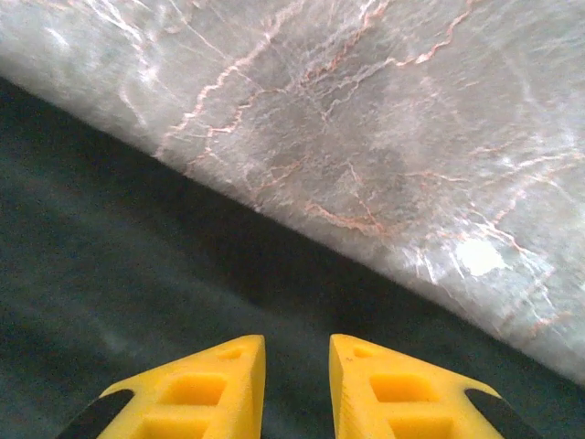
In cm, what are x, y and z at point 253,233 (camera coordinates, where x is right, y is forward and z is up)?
(-1.3, 10.8, -0.5)

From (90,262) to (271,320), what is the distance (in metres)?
0.060

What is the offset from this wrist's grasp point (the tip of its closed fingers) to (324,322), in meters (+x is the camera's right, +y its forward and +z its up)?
(0.008, 0.019, 0.002)

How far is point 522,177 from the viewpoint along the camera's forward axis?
3.81 inches

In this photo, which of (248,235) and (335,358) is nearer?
(335,358)

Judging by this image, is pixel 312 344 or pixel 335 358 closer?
pixel 335 358

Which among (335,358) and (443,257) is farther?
(443,257)

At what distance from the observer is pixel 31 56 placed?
0.316ft

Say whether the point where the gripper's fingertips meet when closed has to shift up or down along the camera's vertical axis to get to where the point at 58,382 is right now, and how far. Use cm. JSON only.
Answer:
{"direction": "down", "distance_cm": 2.2}

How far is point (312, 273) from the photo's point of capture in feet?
0.360

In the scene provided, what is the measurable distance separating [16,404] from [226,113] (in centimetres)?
12.4

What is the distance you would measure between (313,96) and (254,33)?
22 mm

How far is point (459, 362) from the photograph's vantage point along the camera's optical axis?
0.358ft

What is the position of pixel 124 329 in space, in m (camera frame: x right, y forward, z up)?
(-0.057, 0.117, -0.037)

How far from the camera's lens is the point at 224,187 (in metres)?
0.105

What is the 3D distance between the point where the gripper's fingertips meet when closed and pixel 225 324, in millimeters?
30

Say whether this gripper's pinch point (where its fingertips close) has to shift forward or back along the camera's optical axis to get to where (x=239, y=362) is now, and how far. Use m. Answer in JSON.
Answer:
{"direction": "back", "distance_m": 0.019}

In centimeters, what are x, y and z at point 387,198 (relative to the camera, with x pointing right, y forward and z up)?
(2.6, 10.2, 0.5)

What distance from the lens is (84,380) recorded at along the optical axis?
0.122 meters

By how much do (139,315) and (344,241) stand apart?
0.070m

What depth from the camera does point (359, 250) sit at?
0.108m

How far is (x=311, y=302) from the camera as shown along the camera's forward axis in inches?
4.40

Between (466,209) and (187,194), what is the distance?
8.1 centimetres

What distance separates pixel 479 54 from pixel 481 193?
0.119 ft

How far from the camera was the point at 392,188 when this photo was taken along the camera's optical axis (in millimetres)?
101
